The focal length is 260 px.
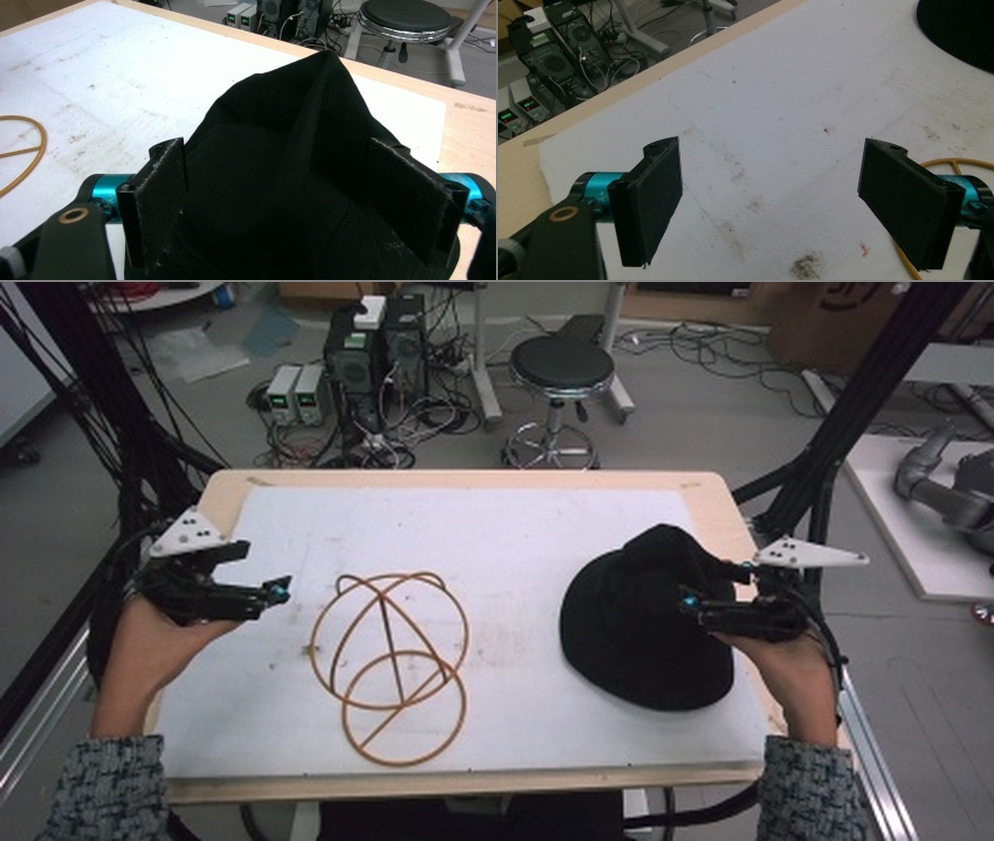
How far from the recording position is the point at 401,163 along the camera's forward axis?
8.2 cm

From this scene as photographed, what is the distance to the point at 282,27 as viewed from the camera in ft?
5.230

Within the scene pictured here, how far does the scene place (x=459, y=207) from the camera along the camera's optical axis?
0.212 ft

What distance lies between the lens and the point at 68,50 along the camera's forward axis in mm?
480

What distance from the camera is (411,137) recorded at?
33.1 cm

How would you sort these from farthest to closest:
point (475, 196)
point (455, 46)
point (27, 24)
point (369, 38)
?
point (369, 38) > point (455, 46) > point (27, 24) > point (475, 196)

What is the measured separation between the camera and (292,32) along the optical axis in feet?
5.588

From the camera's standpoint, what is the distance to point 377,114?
0.360 metres

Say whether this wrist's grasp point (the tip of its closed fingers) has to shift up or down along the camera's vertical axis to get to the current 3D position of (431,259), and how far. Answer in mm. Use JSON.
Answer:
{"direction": "down", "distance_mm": 27}

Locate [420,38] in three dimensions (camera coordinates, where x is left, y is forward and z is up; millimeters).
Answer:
(-604, 883, 353)

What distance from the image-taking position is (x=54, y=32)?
1.745ft

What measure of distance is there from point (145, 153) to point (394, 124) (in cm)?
33.1

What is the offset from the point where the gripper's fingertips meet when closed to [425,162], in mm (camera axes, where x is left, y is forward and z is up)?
(-205, 192, -21)

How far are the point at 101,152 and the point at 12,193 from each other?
0.095m

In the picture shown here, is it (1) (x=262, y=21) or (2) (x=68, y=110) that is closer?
(2) (x=68, y=110)

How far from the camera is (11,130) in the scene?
1.109 ft

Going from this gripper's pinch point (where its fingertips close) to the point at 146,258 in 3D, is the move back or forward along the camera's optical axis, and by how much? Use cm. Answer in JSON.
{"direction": "back", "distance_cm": 4.5}

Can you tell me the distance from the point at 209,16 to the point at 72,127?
6.590 feet

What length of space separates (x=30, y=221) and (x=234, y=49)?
38.4cm

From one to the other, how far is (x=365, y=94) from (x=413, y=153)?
0.119 m

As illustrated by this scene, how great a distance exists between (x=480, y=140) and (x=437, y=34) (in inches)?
29.78

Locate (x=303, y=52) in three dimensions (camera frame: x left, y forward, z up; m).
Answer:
(-0.104, 0.474, 0.164)

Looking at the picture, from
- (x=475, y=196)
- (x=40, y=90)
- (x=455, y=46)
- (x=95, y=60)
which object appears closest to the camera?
(x=475, y=196)

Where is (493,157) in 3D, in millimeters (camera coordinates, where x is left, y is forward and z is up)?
(-306, 315, -23)

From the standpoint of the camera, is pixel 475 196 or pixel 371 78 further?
pixel 371 78

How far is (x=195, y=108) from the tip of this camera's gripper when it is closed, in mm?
269

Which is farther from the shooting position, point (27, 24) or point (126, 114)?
point (27, 24)
